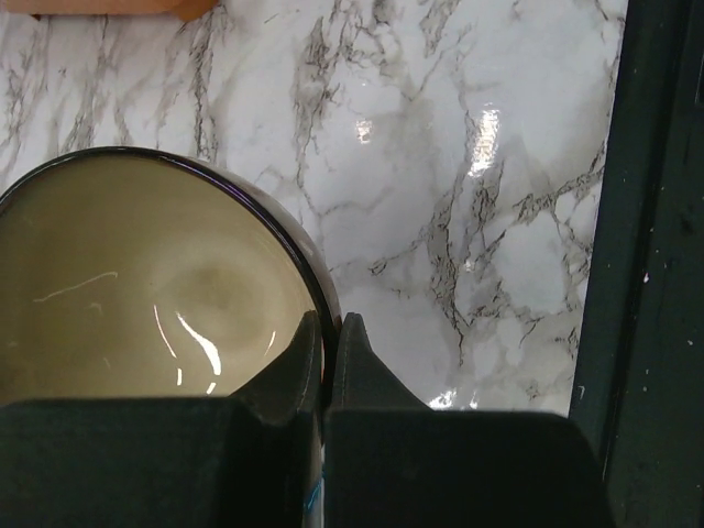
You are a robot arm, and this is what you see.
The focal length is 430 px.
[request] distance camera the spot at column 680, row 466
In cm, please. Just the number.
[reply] 20.7
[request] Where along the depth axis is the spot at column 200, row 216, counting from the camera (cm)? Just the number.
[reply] 16.3
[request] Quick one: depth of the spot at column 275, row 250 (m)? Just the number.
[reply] 0.164
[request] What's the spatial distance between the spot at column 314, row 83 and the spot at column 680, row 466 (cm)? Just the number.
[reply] 32.6
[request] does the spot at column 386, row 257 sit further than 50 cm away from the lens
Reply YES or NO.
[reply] NO
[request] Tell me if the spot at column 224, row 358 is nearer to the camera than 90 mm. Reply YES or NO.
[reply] NO
